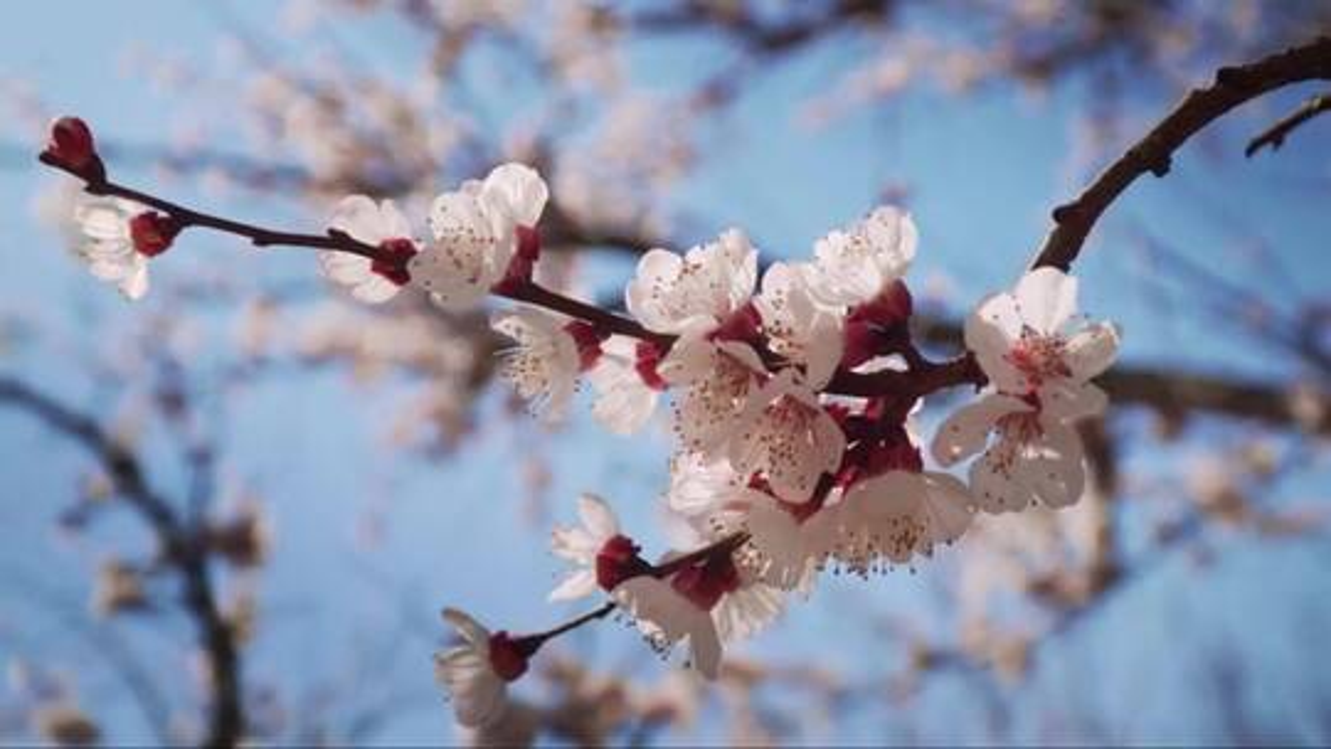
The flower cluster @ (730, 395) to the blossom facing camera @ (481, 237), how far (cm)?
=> 4.9 cm.
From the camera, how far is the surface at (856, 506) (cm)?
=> 24.8 cm.
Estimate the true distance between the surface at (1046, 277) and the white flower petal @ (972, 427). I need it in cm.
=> 2.5 cm.
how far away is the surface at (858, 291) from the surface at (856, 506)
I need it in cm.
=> 3.3 cm.
